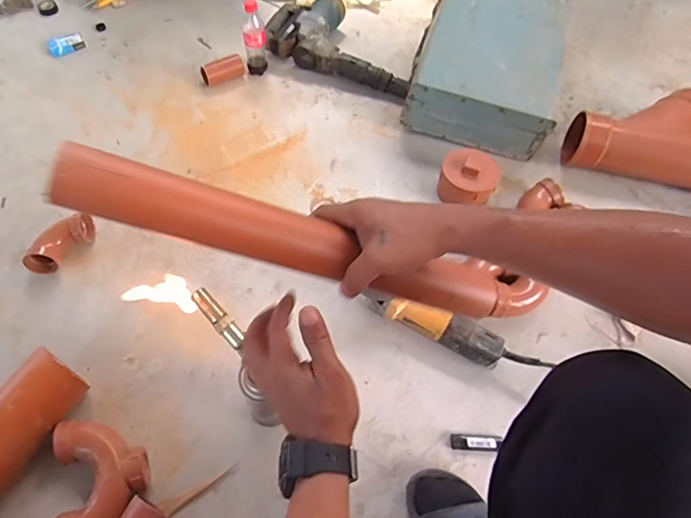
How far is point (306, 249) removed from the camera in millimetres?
428

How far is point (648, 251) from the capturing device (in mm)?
353

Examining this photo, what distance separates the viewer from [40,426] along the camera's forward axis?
61.5cm

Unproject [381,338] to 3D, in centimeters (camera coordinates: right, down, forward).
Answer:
(5.5, 13.5, 81.0)

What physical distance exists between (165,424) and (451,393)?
46.1 cm

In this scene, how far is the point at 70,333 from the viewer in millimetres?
759

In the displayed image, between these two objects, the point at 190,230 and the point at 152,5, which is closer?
the point at 190,230

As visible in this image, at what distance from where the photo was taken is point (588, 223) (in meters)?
0.38

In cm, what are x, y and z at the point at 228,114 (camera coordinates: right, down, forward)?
(-29.1, -35.4, 107.7)

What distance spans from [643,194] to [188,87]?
1.02m

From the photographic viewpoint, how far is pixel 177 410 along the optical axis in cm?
72.4

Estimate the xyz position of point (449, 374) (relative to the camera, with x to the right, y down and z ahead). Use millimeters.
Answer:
(164, 188, 792)

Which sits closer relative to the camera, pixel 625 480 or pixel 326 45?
pixel 625 480

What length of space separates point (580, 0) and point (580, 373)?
129.5 cm

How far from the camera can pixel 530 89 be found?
38.59 inches

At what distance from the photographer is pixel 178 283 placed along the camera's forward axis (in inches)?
22.14

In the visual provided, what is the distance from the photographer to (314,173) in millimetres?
988

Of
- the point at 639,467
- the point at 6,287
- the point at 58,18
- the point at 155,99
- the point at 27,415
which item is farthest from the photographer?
the point at 58,18

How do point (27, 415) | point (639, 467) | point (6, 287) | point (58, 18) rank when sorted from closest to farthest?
point (639, 467)
point (27, 415)
point (6, 287)
point (58, 18)

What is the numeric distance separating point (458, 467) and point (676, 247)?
1.605 feet

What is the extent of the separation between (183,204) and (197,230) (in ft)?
0.09

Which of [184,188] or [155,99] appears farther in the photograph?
[155,99]

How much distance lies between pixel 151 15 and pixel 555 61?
3.486 feet
